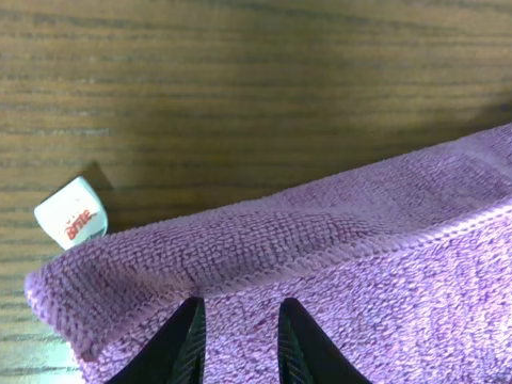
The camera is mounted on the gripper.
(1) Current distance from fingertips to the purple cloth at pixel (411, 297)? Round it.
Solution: approx. 7 centimeters
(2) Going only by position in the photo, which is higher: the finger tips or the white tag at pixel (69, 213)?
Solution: the white tag at pixel (69, 213)
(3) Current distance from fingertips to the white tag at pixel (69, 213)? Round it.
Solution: approx. 6 centimeters
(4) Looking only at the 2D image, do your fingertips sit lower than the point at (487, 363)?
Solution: no
